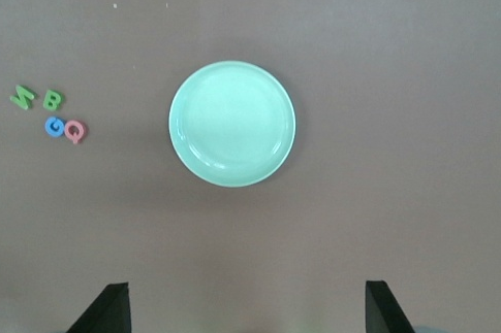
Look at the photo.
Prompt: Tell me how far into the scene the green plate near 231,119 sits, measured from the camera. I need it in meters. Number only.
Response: 0.648

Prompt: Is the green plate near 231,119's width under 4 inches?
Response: No.

